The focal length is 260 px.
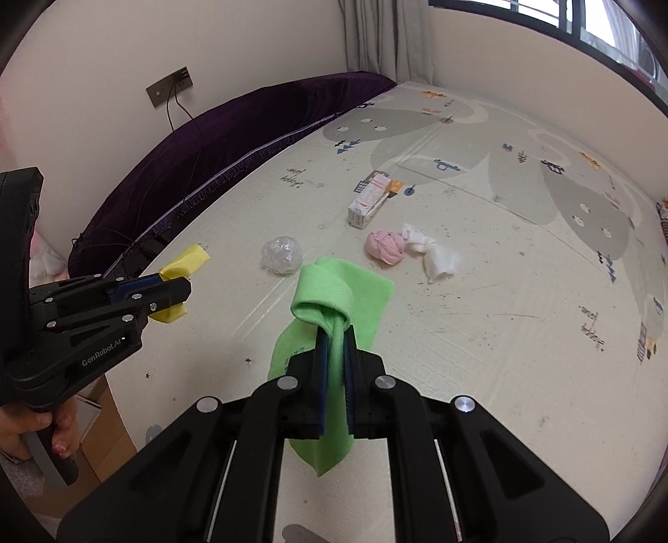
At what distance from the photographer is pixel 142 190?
0.56m

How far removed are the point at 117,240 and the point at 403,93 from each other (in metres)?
1.26

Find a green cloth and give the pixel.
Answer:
[334,293]

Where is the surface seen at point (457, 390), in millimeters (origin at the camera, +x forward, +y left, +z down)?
(323, -184, 183)

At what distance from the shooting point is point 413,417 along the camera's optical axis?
60mm

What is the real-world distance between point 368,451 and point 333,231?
0.41 metres

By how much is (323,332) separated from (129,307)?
11.3 centimetres

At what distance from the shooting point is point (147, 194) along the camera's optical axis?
558mm

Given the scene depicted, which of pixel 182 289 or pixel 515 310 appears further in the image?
pixel 515 310

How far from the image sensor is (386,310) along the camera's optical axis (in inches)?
16.43

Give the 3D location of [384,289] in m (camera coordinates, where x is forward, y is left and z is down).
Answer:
(0.144, -0.028, 0.012)

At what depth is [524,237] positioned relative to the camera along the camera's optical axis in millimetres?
439

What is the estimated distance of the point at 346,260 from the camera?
0.48 meters

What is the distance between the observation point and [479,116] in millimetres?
777

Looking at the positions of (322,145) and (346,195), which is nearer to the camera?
(346,195)

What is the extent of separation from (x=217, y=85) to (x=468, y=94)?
45.14 inches

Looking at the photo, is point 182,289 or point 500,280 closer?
point 182,289

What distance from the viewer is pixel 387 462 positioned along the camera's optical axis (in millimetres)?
283
